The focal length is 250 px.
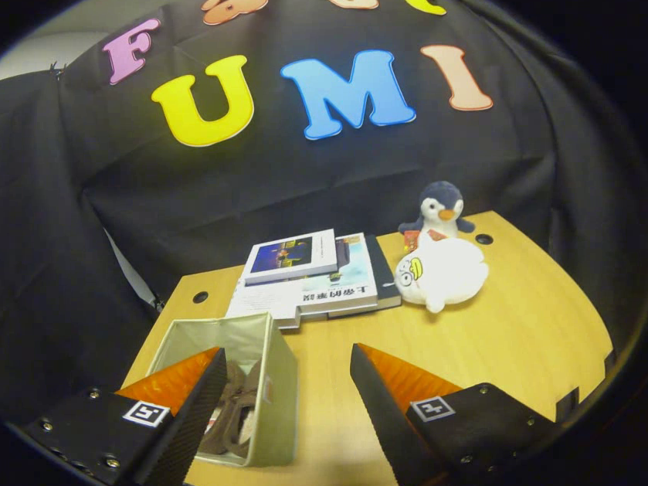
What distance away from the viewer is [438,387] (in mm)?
89

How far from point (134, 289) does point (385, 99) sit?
4.215 ft

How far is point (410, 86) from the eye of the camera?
1.985 ft

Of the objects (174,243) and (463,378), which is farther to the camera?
(174,243)

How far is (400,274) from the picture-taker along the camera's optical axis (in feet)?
1.693

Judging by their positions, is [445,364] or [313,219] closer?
[445,364]

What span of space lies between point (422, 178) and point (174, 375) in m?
0.832

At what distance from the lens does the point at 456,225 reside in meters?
0.556

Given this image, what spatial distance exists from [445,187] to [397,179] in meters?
0.265

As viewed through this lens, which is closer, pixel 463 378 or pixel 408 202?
pixel 463 378

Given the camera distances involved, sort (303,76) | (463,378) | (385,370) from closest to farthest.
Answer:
(385,370) < (463,378) < (303,76)

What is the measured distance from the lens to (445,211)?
0.511 m

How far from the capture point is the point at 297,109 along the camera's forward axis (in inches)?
25.70

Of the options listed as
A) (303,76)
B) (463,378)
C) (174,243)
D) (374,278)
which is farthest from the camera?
(174,243)

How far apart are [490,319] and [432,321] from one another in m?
0.132

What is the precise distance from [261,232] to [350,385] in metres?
0.632

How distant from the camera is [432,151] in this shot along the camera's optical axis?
0.710m

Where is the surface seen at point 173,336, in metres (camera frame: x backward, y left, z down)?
(-0.355, 0.256, 0.187)

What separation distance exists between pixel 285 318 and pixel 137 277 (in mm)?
887

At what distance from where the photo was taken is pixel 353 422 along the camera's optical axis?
0.997ft

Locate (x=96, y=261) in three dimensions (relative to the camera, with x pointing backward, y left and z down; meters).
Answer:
(-0.697, 0.880, 0.074)

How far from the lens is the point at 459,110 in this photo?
2.050 ft

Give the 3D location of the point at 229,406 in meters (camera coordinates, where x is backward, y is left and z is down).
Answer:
(-0.326, 0.150, 0.324)
